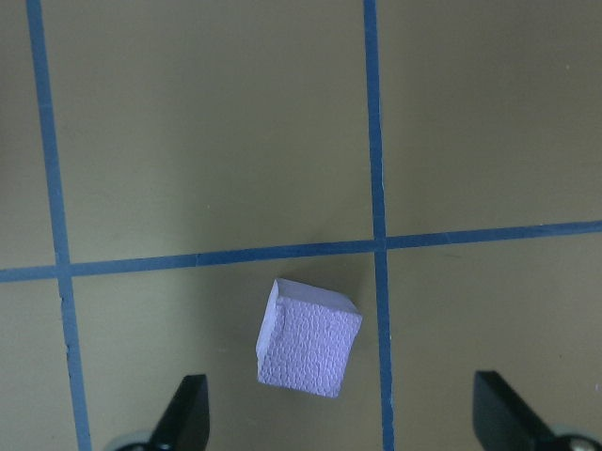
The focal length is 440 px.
Pixel 235,265: more than 19 centimetres from the lens or not? True or false?
true
How far away does pixel 208,333 sit from the point where this was shot? Measure in cm. Round it.
Estimated at 34 centimetres.
Estimate the distance between the camera and the lavender block located at 308,349. Measure in cm. Round it.
That's 28 centimetres.
Please verify whether the lens is less than 20 centimetres from pixel 424,266. True or false?
false
I need the actual distance from pixel 424,266 to the lavender block located at 308,349, not the on-screen one. Measure in cm. Round it.
It comes to 12 centimetres.
What is the depth value of pixel 154,218? Measure in cm. Round it.
The camera is 33 centimetres from pixel 154,218.
Need depth of pixel 574,348 from the camera. Measure in cm. Round it.
37 centimetres or so.
